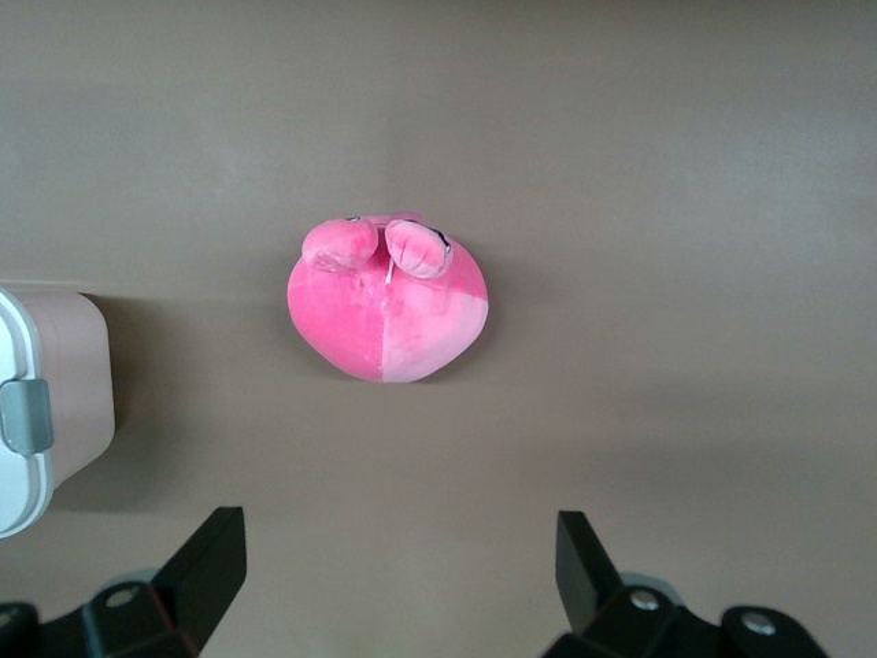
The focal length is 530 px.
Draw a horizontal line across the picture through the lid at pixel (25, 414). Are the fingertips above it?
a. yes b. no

b.

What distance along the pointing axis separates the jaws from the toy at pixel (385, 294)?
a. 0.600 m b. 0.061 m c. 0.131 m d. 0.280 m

d.

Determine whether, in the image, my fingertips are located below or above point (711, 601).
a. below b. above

b.

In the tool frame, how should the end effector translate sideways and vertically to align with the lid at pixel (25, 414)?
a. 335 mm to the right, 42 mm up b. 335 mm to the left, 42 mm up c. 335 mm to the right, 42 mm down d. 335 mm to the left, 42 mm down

d.

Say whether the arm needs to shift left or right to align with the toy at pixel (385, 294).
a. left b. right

a.

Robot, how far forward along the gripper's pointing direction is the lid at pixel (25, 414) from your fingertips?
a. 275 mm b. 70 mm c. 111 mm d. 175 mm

a.

